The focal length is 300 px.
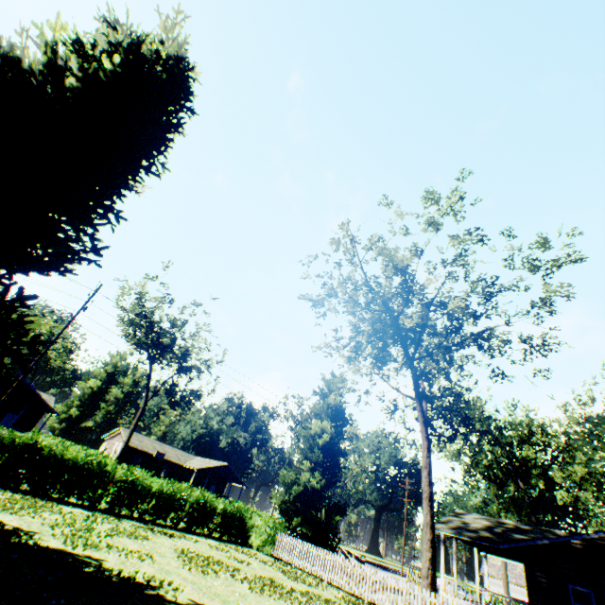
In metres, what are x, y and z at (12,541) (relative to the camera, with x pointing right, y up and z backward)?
(-7.30, -6.01, -7.62)

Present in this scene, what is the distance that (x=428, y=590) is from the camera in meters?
13.7

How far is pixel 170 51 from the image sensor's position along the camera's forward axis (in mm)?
15812

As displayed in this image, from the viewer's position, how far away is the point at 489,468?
1676 inches

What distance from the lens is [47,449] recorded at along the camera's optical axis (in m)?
14.9

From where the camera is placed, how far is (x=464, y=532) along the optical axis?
70.3 feet

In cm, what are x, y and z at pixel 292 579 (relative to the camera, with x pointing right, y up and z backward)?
(-47, -1306, -1424)

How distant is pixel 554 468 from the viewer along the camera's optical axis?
3198 cm

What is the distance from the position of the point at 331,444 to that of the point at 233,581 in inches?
726

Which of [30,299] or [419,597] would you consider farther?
[419,597]

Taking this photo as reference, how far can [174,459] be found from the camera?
4975 centimetres

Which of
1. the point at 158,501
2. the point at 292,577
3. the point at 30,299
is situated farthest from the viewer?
the point at 158,501

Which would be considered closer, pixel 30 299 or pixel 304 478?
pixel 30 299

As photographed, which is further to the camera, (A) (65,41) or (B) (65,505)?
(B) (65,505)

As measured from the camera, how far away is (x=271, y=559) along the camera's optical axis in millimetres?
18672

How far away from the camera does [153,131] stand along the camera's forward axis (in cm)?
1423

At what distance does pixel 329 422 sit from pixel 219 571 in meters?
17.6

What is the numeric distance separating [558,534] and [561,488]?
20175 mm

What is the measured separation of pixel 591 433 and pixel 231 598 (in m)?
33.4

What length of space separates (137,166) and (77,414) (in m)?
75.9

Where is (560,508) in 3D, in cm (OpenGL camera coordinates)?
(2962, -2364, -3478)

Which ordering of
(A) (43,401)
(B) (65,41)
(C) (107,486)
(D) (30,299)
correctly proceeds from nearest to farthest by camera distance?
(D) (30,299)
(B) (65,41)
(C) (107,486)
(A) (43,401)

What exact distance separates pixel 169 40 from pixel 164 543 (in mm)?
22810
